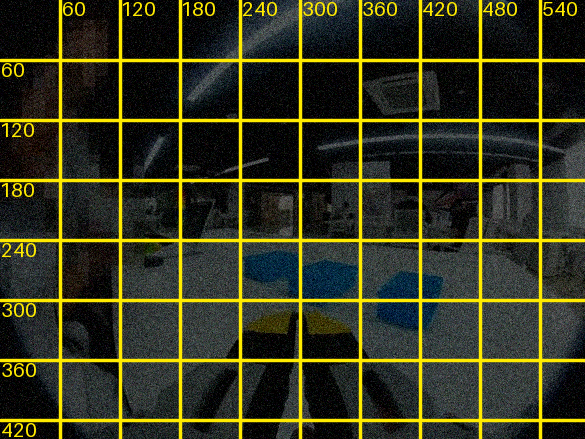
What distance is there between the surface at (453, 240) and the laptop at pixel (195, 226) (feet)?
~7.7 feet

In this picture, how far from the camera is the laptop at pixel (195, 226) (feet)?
~3.0 feet

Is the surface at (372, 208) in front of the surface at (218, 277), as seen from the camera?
no

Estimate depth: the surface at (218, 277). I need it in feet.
~1.8 feet

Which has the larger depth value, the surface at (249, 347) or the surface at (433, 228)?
the surface at (433, 228)

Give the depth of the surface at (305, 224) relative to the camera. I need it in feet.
~15.8 feet

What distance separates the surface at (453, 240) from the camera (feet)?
~5.2 feet

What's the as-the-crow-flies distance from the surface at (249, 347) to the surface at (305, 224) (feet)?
~15.6 feet

